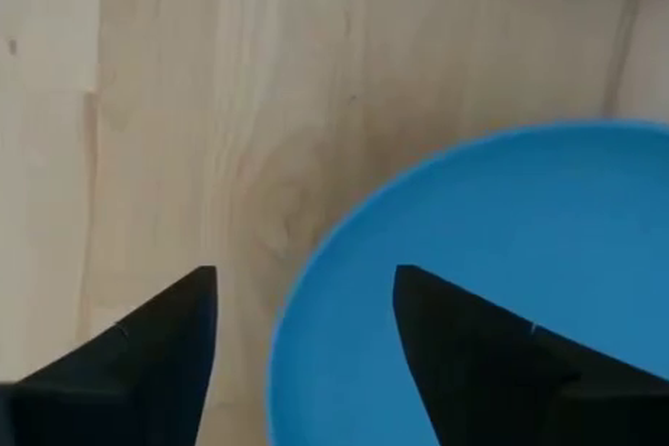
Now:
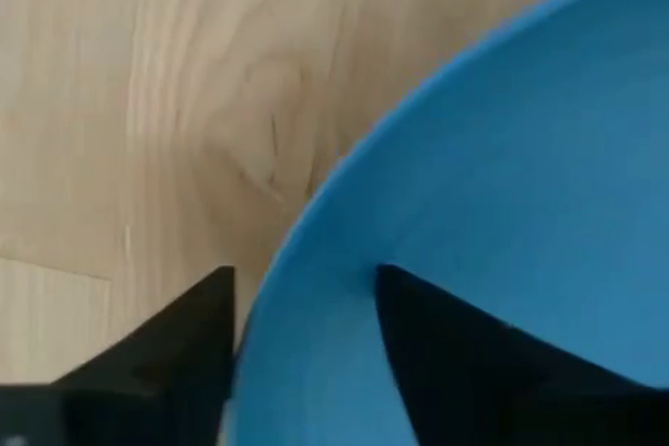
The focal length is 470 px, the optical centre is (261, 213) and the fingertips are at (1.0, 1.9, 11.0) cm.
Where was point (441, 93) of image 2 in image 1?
[376, 202]
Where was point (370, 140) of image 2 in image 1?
[341, 228]
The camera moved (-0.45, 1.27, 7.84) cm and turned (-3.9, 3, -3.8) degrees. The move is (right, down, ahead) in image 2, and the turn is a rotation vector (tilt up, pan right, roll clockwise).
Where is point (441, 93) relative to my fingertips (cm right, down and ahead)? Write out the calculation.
Same point in image 1: (376, 202)
Lens distortion: small
Corrected for the turn = (376, 202) rotated by (3.9, -3, 3.8) degrees = (352, 177)
Shift in x = 352 - 441 = -89 px
Pixels from centre = 352 - 261 = 91 px
Depth = (focal length × move right - pixels from centre × move ahead) / shift = (470 × (-0.45) - 91 × 7.84) / (-89) = (-211.5 - 713.44) / (-89) = -924.94 / (-89) = 10.4 cm
Right of the camera = (x - centre x) × depth / focal length = (441 - 261) × 10.4 / 470 = 4.0 cm
Down from the camera = (y - centre y) × depth / focal length = (93 - 213) × 10.4 / 470 = -2.7 cm
Offset = (right, down, depth) - fingertips = (4.0, -2.7, 10.4) - (1.0, 1.9, 11.0) = (3.0, -4.6, -0.6) cm
Between the fingers? no
